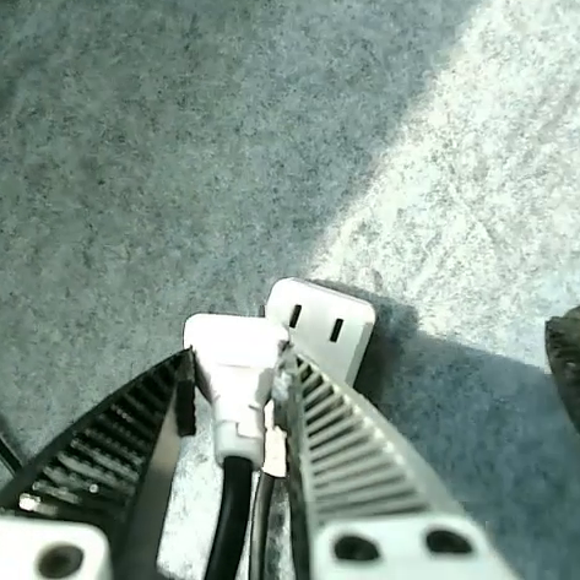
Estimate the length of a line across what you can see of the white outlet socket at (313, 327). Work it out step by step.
Real size ≈ 3.0 cm
Edges: (265, 310), (365, 346)
Size in the image = √((365 - 265)² + (346 - 310)²) = 106 px
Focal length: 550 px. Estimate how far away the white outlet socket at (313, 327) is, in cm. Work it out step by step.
Distance from the camera = focal length · real size / size in the image = 550 · 3.0 / 106 = 15.6 cm
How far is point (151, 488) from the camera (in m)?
0.09
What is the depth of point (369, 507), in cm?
8.0
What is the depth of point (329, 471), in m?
0.09
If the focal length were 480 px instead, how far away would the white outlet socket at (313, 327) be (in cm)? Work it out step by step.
Distance from the camera = focal length · real size / size in the image = 480 · 3.0 / 106 = 13.6 cm
